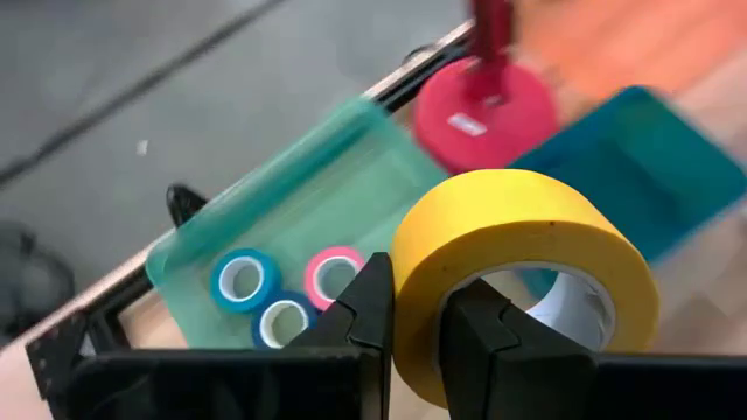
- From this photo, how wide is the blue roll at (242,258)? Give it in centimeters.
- 6.3 cm
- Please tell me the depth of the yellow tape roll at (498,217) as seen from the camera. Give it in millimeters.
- 77 mm
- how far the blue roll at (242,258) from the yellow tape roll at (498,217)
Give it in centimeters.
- 33.0 cm
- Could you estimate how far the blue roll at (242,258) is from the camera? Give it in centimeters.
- 36.5 cm
